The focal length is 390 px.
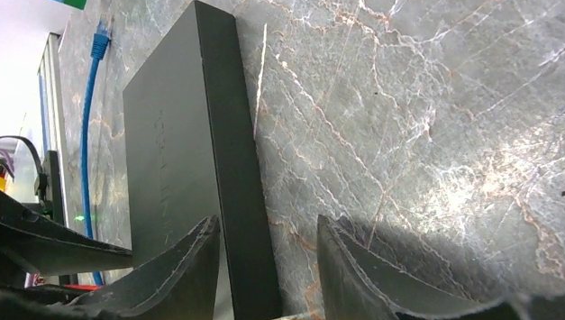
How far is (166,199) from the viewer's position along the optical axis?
20.1cm

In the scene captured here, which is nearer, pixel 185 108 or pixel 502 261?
pixel 502 261

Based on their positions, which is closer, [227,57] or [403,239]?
[403,239]

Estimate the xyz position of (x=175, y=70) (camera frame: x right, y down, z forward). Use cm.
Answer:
(-5.7, -4.7, 20.6)

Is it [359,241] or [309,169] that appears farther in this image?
[309,169]

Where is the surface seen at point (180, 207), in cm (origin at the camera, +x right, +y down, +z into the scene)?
(-5.0, 2.4, 18.9)

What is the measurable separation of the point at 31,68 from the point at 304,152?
646 mm

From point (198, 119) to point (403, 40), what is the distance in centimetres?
9.6

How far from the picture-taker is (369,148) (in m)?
0.142

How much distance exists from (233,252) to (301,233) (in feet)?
0.096

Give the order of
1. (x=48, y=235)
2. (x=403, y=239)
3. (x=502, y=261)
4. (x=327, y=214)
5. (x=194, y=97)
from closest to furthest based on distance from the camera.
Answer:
(x=502, y=261), (x=403, y=239), (x=327, y=214), (x=194, y=97), (x=48, y=235)

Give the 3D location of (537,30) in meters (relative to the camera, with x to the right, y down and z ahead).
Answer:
(0.068, -0.035, 0.107)

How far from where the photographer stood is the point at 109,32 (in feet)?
1.243

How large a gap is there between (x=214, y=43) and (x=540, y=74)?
142mm

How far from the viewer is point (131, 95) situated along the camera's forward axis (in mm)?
250

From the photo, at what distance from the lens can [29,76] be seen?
2.109 ft

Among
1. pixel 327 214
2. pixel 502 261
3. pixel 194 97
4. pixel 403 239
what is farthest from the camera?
pixel 194 97

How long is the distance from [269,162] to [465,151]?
89 mm

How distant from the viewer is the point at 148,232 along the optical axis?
214 millimetres

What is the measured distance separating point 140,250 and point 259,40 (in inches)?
5.29

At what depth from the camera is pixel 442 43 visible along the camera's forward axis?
126 mm

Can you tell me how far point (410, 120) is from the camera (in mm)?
131

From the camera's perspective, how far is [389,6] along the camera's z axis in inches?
5.60
